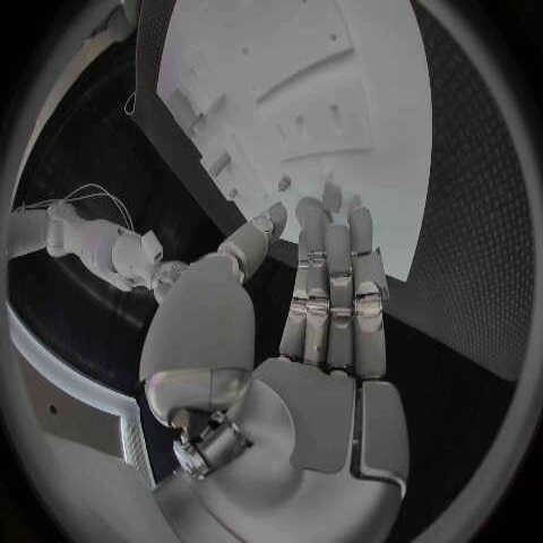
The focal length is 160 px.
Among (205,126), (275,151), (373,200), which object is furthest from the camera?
(205,126)

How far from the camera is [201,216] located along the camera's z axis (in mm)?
712

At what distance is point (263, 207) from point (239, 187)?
2.38 inches

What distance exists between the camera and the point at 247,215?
399mm

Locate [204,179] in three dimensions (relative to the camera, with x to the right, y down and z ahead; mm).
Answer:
(-215, -233, 419)

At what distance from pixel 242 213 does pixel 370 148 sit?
346 millimetres

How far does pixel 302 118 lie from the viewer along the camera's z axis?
11.7 cm

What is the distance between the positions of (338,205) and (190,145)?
372 mm

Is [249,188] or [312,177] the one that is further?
[249,188]

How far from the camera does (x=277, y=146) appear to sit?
0.534ft

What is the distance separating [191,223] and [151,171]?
286 millimetres

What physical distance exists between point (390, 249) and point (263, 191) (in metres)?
0.21

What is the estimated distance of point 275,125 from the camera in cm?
13.9

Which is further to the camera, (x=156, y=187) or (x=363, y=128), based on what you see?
(x=156, y=187)

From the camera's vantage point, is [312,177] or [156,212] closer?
[312,177]

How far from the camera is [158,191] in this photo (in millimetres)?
535

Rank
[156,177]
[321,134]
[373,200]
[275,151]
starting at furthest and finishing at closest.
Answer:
1. [156,177]
2. [275,151]
3. [373,200]
4. [321,134]

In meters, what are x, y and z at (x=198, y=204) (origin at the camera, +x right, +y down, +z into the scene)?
(-0.360, -0.263, 0.663)

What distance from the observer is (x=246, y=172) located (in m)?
0.23

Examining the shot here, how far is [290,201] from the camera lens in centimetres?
24.0

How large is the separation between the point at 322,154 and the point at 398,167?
0.08 m

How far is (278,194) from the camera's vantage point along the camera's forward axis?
242 mm

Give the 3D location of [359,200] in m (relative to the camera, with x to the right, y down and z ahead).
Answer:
(0.100, -0.067, 0.155)
